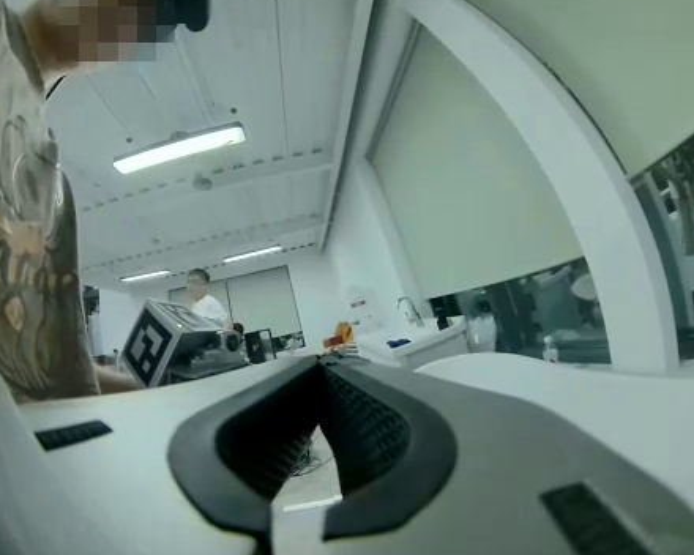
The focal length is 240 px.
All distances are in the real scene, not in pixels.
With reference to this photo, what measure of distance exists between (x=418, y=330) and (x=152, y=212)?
137.41 inches

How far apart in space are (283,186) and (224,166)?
95.3 cm

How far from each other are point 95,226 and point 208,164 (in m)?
2.131

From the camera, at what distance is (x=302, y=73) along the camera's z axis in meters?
1.467

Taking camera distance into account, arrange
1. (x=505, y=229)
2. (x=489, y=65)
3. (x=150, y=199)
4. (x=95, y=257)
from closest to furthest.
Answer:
(x=489, y=65) → (x=505, y=229) → (x=150, y=199) → (x=95, y=257)

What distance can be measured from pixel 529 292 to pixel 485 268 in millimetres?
332

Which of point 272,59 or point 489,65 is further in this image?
point 272,59

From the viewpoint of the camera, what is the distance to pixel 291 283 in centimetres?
587.6

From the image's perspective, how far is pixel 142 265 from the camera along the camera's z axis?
12.086ft

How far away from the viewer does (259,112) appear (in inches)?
67.95

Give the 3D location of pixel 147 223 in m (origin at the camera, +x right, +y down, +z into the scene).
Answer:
(-2.926, -0.712, 2.724)

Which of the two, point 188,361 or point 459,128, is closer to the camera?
point 188,361

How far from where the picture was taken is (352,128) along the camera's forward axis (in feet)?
6.851

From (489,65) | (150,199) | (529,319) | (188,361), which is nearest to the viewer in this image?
(188,361)

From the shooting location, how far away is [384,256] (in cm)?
239.8

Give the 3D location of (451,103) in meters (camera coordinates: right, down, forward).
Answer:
(0.644, -0.976, 1.118)

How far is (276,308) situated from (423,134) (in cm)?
512.1

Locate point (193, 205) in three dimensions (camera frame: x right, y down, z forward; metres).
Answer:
(-2.113, -0.943, 2.760)

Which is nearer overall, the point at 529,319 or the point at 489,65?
the point at 489,65

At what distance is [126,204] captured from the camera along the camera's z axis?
6.861ft

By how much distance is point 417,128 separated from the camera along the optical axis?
149.6 cm

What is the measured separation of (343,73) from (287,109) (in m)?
0.604

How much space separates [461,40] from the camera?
2.313ft
